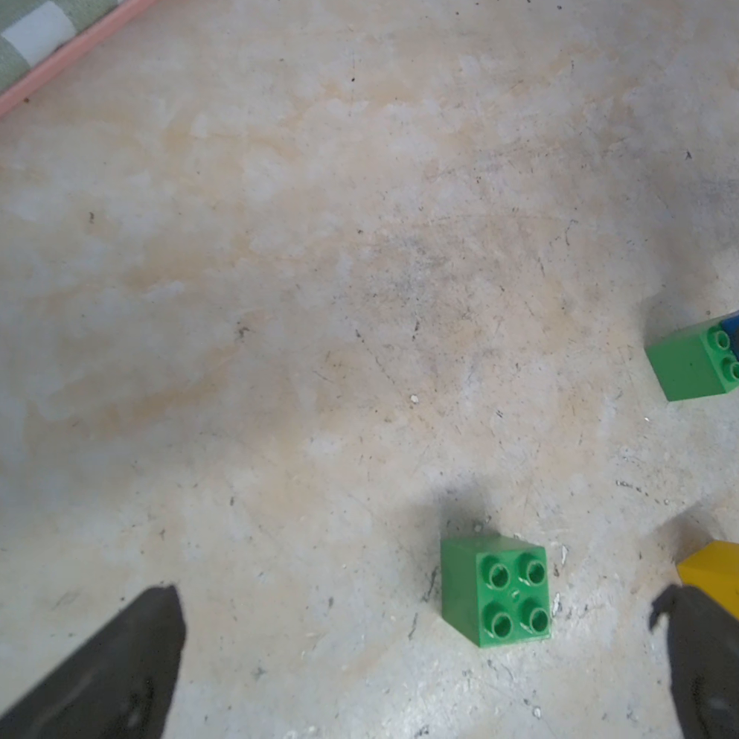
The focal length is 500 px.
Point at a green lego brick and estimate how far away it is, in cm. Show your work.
Position in the image: (491, 569)
Edge pixels: (442, 593), (548, 587)
Size in pixels = sqrt((548 - 442)^2 + (593 - 587)^2) = 106 px
Real size: about 4.4 cm
Depth = focal length * real size / size in pixels = 500 * 4.4 / 106 = 20.8 cm
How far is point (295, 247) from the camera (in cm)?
23.6
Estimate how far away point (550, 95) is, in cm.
30.8
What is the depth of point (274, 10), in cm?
26.0
